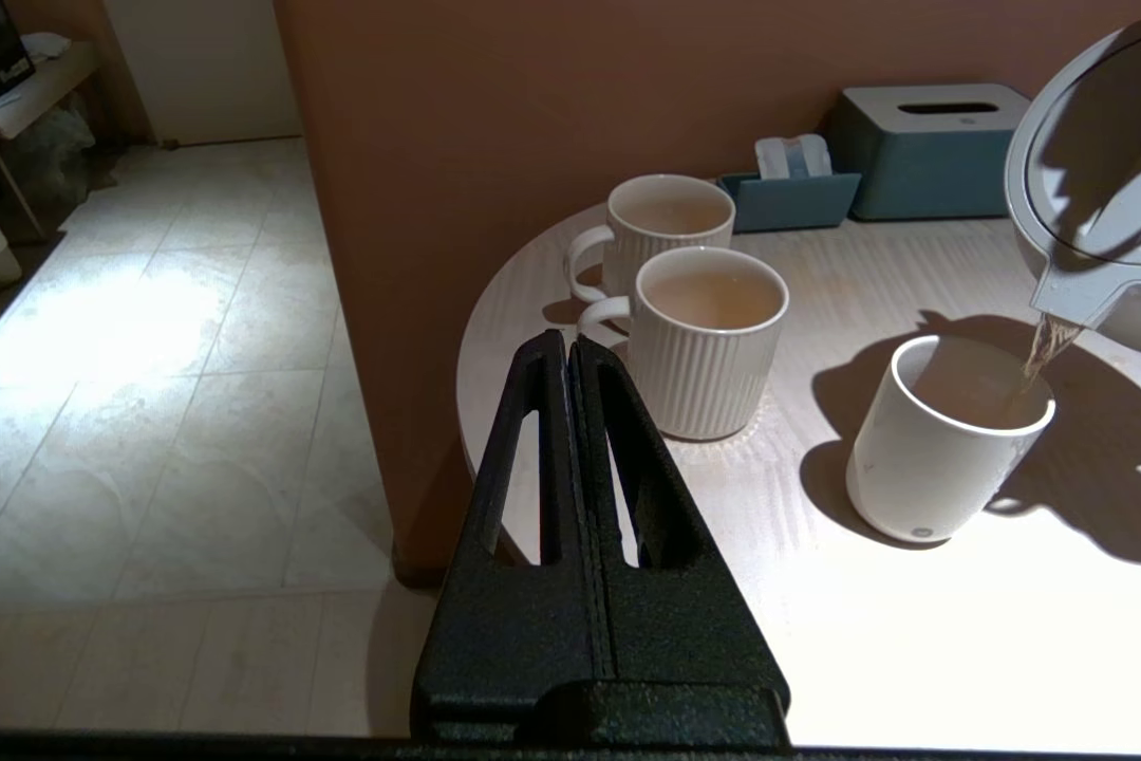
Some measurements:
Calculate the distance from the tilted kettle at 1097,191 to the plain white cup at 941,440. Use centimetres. 14.1
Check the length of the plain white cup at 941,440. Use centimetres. 11.9
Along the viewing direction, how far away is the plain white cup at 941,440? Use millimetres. 332
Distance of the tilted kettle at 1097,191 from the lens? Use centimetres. 32.2
